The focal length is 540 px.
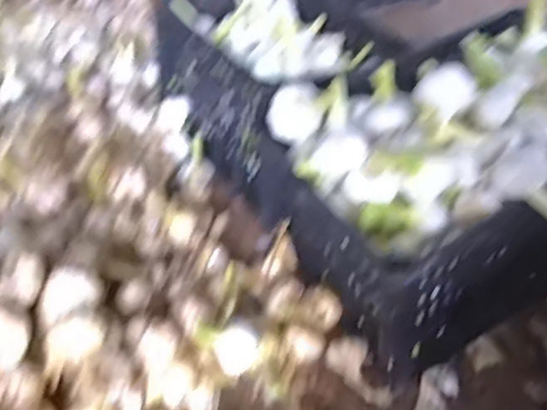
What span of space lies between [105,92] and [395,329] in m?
0.776

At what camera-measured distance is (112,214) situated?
2.493ft

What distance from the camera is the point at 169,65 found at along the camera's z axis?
1.047 meters

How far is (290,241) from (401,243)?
18.3cm

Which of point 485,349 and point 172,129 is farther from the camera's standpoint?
point 172,129

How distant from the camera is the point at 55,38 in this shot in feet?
4.319

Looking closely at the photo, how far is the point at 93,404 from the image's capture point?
1.599ft

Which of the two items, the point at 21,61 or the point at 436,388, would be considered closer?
the point at 436,388

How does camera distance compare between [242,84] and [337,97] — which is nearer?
[337,97]

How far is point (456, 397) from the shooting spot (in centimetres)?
62.5

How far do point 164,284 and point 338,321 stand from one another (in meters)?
0.224

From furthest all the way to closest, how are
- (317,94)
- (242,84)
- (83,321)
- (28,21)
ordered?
(28,21) → (242,84) → (317,94) → (83,321)

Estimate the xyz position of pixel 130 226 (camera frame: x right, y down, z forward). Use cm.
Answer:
(-19.9, 3.1, 76.2)

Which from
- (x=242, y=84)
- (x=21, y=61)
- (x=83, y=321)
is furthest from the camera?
(x=21, y=61)

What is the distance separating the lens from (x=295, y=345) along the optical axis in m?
0.646

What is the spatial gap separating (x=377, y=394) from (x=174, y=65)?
2.296 feet

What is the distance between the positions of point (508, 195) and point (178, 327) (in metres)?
0.364

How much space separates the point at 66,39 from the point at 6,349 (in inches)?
39.13

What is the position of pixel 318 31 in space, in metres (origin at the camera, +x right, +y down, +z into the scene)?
(0.080, -0.301, 0.933)

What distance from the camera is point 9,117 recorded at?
1.074 metres

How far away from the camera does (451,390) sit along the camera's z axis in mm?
623

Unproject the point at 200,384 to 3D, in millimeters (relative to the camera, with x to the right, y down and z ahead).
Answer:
(-79, 197, 589)

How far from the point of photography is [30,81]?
45.60 inches
